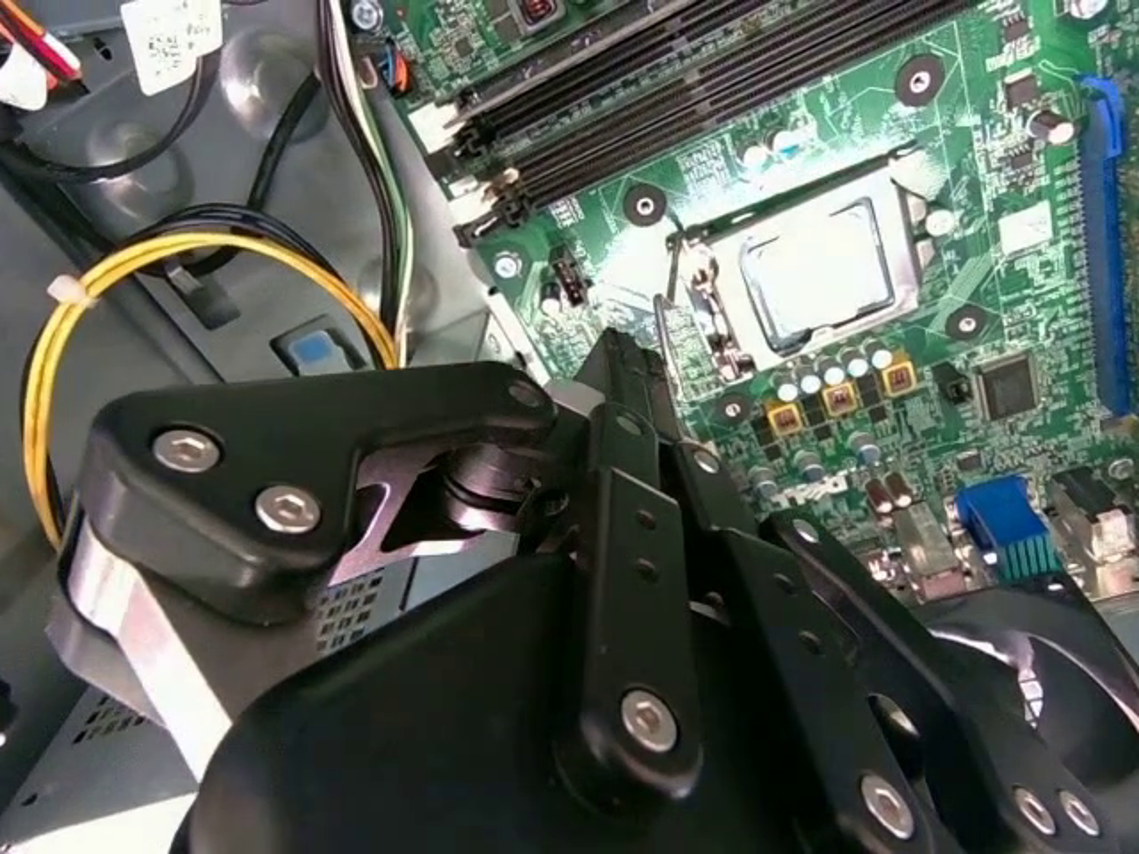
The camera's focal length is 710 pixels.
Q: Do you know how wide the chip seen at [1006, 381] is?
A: about 1.6 cm
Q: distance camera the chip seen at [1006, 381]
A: about 22.4 cm
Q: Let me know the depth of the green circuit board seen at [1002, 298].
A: about 21.1 cm
